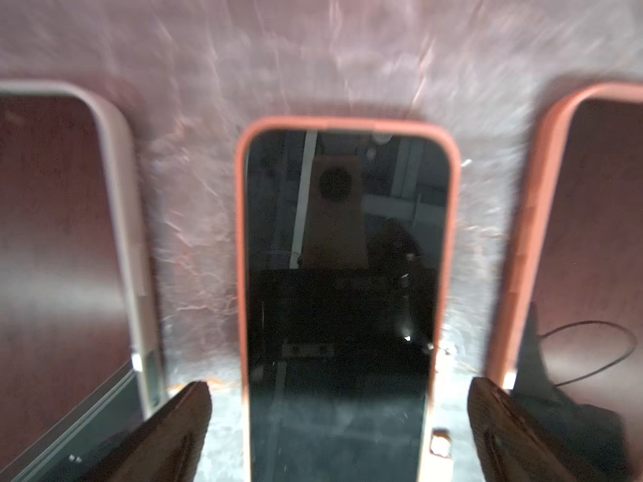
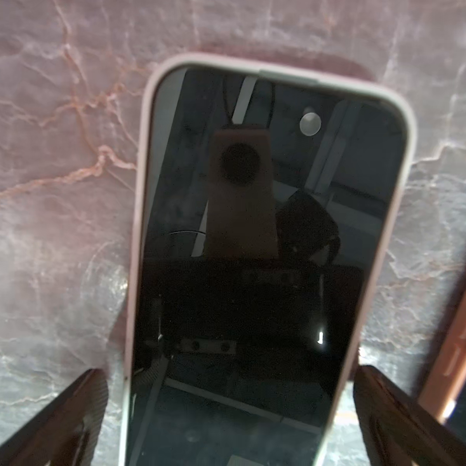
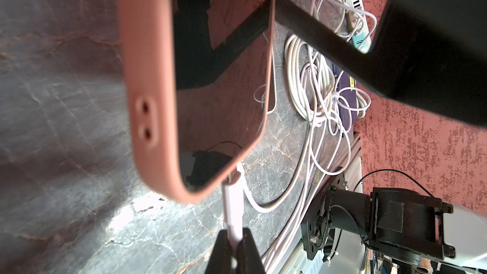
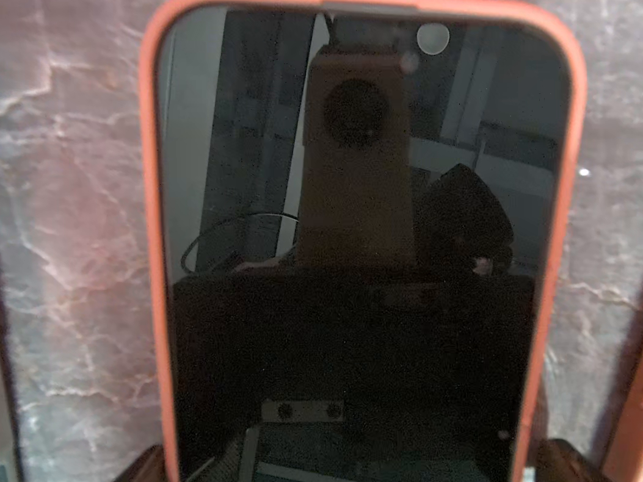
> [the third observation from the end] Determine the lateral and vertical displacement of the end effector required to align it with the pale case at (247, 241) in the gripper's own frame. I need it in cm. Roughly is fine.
right by 1 cm; up by 5 cm
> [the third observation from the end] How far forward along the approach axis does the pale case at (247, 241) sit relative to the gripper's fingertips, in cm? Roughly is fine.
around 1 cm
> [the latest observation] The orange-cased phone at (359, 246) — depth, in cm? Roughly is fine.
around 8 cm
